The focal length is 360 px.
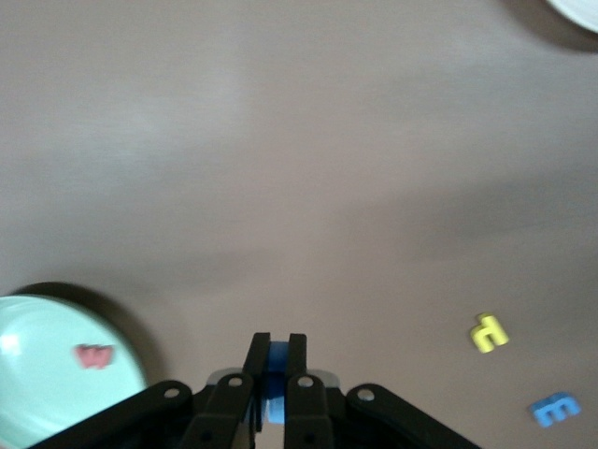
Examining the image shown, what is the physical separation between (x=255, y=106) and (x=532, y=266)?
0.268 metres

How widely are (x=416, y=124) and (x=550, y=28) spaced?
109 mm

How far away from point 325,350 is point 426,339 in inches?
3.74

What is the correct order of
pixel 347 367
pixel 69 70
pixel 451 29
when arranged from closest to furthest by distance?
pixel 451 29, pixel 69 70, pixel 347 367

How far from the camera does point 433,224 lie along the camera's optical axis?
0.993 feet

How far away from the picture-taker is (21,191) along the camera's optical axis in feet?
1.043

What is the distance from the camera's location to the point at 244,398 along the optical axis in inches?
4.26

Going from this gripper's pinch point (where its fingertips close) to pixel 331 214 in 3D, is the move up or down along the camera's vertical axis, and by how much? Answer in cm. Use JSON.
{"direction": "up", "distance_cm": 7.4}

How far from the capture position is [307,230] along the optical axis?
1.022ft

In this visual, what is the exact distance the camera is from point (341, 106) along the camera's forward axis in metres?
0.279

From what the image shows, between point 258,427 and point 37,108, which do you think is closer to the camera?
point 258,427

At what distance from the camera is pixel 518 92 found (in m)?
0.268

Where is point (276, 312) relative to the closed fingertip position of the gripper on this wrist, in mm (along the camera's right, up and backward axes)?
(-14, -16, -174)

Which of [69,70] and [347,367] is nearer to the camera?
[69,70]

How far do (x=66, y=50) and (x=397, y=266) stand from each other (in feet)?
1.047

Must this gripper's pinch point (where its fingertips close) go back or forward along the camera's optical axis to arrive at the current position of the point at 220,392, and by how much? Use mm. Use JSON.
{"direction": "back", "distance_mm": 53}

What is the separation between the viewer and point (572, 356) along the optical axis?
1.092ft

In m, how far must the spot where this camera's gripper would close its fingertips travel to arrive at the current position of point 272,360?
0.027

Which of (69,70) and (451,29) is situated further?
(69,70)

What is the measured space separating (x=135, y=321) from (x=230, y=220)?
0.145 metres

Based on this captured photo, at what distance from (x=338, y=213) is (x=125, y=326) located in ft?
0.775

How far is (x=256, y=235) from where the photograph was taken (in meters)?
0.316

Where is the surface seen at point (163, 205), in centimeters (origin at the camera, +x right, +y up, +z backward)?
(-11.9, 2.0, -31.3)

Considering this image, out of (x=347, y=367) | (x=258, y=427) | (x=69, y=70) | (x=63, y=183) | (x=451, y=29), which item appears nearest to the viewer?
(x=258, y=427)

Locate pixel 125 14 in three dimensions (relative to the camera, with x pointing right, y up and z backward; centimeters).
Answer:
(-13.2, 16.0, -26.9)

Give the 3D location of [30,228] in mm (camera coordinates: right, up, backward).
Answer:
(-249, 0, -328)

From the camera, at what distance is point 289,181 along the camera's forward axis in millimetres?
299
